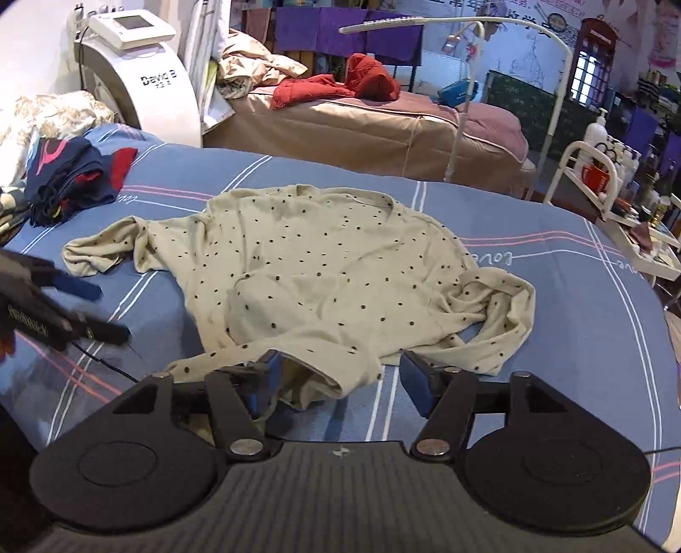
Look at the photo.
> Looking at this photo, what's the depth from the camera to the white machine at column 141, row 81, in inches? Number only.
30.8
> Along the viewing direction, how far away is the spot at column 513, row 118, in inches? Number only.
43.6
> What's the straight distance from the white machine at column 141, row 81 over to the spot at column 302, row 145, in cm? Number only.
69.9
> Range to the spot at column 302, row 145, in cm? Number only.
120.2
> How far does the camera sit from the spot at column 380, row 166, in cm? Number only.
118.4
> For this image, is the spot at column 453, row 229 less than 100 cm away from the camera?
yes
